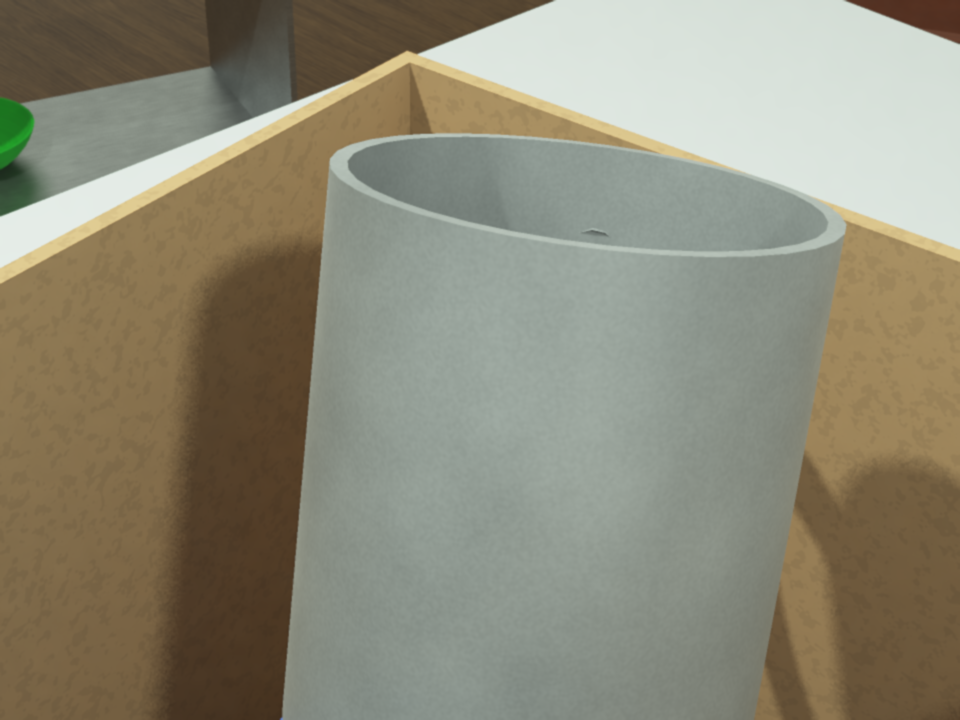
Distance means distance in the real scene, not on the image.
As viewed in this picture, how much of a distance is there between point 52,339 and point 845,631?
0.204 metres

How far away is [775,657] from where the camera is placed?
42.7 centimetres

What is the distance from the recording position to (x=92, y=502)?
37.2 cm

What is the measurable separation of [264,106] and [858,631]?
138.0cm

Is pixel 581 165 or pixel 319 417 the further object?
pixel 581 165

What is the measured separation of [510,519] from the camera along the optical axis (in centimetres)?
25.3

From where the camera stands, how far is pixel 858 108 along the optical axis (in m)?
0.868

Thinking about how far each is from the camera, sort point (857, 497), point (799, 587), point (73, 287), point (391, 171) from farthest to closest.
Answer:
point (799, 587) > point (857, 497) > point (73, 287) > point (391, 171)

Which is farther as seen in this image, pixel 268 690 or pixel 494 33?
pixel 494 33

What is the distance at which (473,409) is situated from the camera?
24.9 cm

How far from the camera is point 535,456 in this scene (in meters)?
0.249

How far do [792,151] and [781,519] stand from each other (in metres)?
0.580

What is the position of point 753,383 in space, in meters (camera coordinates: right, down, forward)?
(0.043, 0.004, 0.254)

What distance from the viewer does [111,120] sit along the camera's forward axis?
68.57 inches

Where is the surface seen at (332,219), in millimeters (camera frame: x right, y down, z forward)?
(-24, -23, 269)

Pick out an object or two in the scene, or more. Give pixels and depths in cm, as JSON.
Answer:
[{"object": "mug", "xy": [551, 431], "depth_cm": 24.7}]

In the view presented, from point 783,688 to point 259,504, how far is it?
146 mm

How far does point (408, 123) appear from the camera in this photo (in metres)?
0.417
